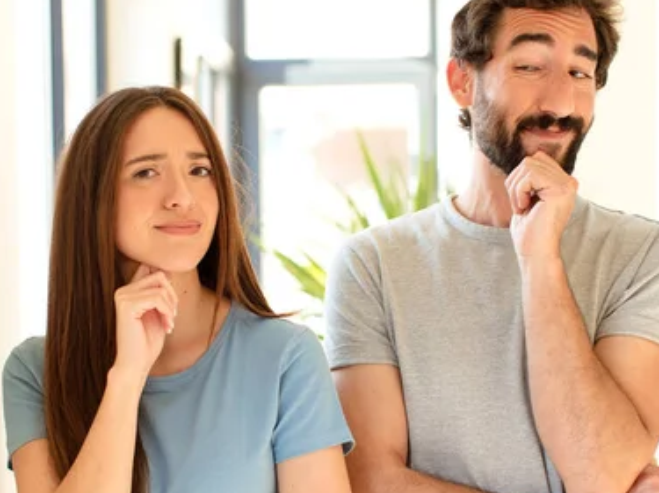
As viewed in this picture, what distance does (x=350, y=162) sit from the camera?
6180 millimetres

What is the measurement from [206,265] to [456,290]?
1.22 ft

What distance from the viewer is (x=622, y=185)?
4352 millimetres

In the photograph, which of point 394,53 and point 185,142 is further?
point 394,53

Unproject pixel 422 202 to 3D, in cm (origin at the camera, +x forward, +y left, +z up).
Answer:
(463, -34, 16)

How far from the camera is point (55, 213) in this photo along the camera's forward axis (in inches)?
67.6

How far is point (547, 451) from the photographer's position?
1.74 m

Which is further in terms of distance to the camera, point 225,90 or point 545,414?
point 225,90

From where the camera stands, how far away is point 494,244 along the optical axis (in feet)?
6.20

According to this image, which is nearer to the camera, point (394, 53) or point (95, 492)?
point (95, 492)

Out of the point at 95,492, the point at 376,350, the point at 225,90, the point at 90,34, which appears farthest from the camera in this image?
the point at 225,90

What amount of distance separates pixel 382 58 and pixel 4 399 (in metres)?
4.73

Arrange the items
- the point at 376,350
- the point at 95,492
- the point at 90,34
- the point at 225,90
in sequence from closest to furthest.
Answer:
the point at 95,492 < the point at 376,350 < the point at 90,34 < the point at 225,90

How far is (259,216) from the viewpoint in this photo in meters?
6.27

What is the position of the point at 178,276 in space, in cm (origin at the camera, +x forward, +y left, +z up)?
(175, 21, -4)

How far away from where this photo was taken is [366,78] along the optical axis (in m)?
6.20

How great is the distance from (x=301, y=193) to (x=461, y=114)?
4164 millimetres

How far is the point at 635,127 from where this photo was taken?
14.3 feet

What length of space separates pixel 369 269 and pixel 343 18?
4513mm

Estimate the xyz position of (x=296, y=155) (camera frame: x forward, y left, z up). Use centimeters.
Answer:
(627, 17, 46)

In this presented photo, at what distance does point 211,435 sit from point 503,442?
421 mm

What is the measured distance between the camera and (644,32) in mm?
4353

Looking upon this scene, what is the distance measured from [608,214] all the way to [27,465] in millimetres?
925
